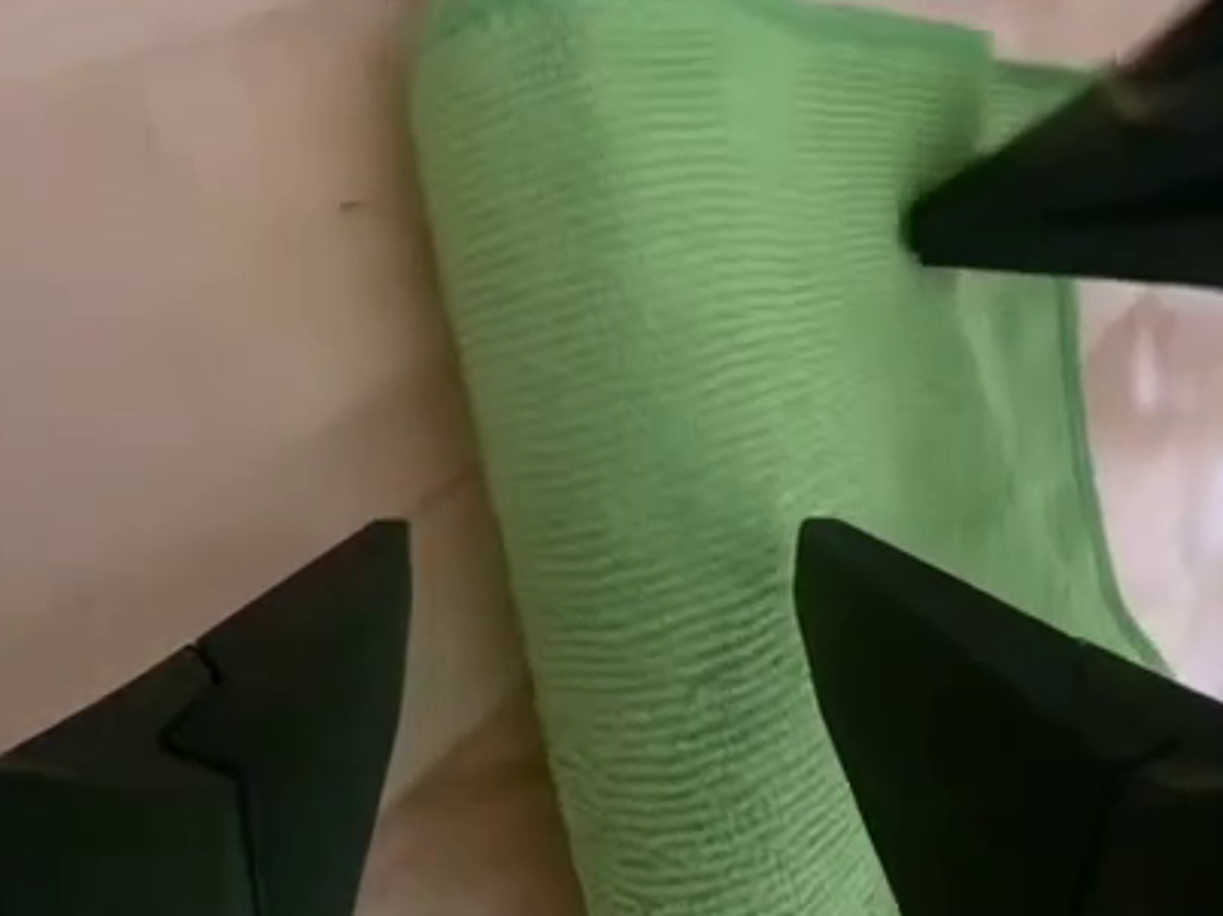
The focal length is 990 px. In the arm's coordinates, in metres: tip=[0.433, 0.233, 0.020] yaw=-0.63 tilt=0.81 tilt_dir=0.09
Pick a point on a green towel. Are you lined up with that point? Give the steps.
Green towel: at (687, 128)
Going straight down, the gripper lands at: (575, 556)
Offset right in the image ≈ 0.012 m
Offset up in the image ≈ 0.052 m
Image right, in the arm's axes = (cos(yaw), sin(yaw)) = (cos(-0.63), sin(-0.63)) = (0.808, -0.589)
Image up, in the arm's axes = (-sin(yaw), cos(yaw)) = (0.589, 0.808)
Move = offset right * image right + offset up * image up = 0.012 * (0.808, -0.589) + 0.052 * (0.589, 0.808) = (0.040, 0.035) m
Goal = tip + move = (0.433, 0.233) + (0.040, 0.035) = (0.473, 0.268) m
Distance to move = sqrt(0.040^2 + 0.035^2) = 0.053 m
Lined up (within 0.02 m)? 0.053 >= 0.02, so no
